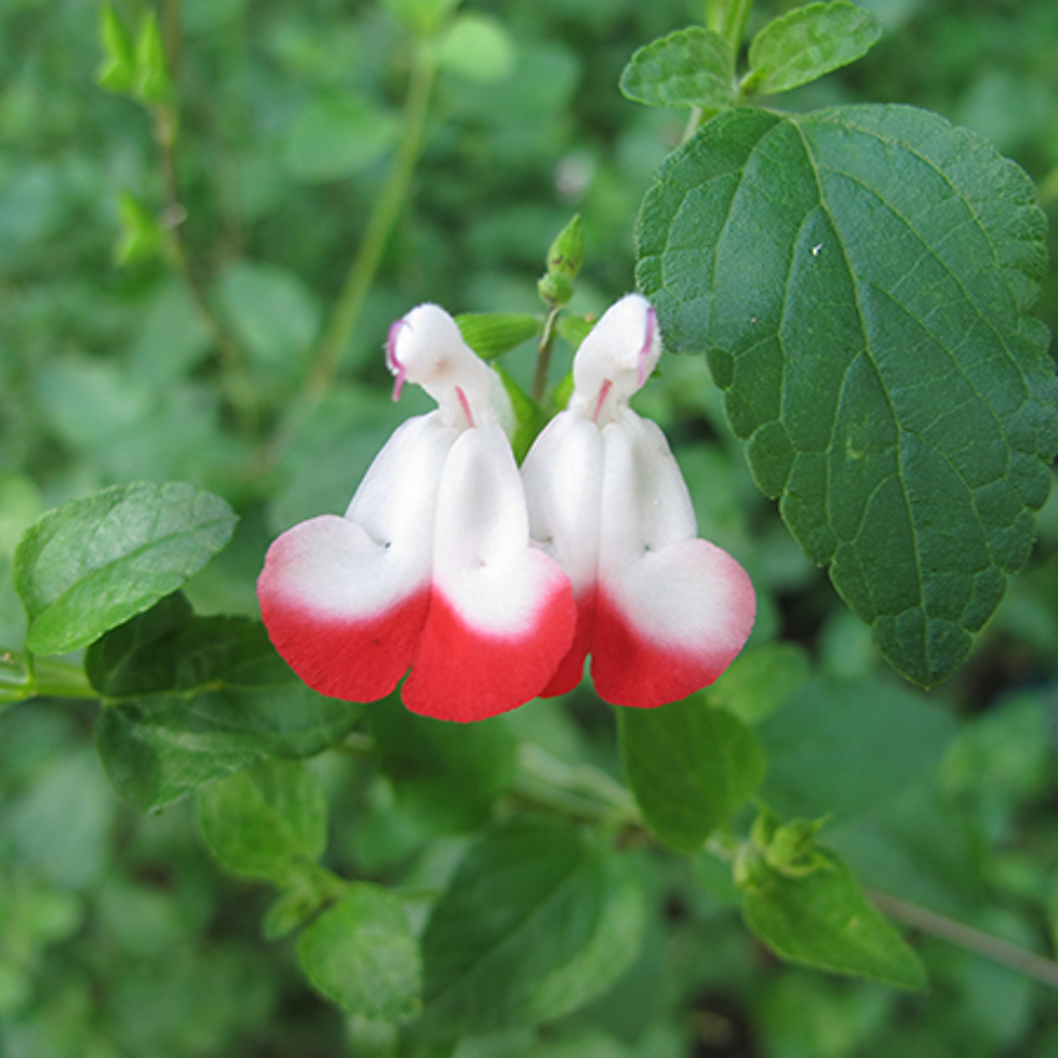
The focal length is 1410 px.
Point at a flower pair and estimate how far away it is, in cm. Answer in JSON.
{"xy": [509, 548], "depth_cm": 8.9}
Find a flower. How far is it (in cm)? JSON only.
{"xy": [424, 556], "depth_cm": 9.2}
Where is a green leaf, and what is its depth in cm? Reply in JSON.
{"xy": [201, 704], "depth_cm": 10.0}
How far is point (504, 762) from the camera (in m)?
0.13
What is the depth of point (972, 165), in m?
0.09
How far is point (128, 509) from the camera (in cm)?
9.6
